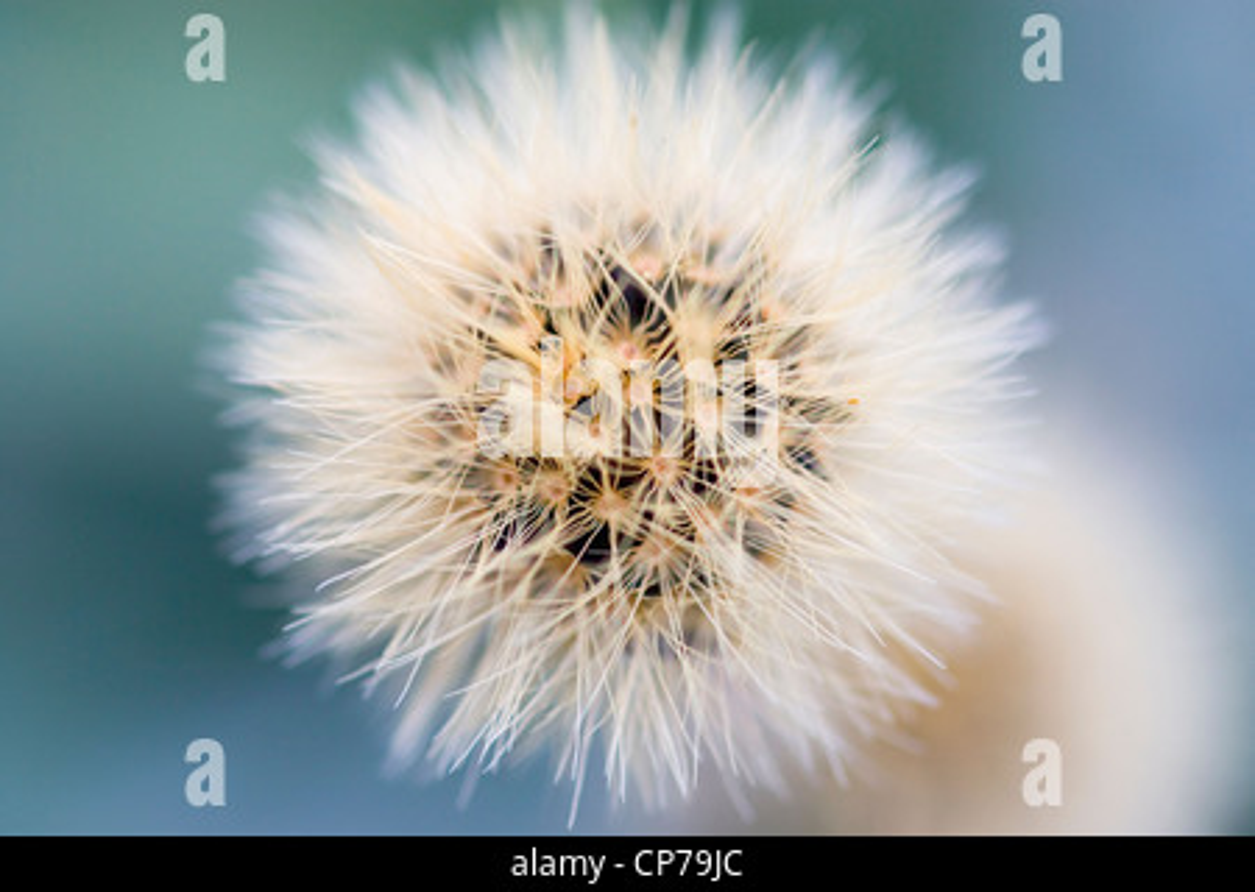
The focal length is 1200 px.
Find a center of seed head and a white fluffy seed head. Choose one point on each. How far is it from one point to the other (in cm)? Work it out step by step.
Center of seed head: pixel (653, 480), depth ≈ 3.8 cm
White fluffy seed head: pixel (595, 525), depth ≈ 3.9 cm
Gap across the image ≈ 0.2 cm
Depth gap = 3.9 − 3.8 = 0.1 cm
Distance = √(gap across the image² + depth gap²) = √(0.2² + 0.1²) = 0.2 cm
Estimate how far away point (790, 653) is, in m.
0.042
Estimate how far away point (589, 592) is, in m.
0.039
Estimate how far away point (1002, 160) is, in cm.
5.5
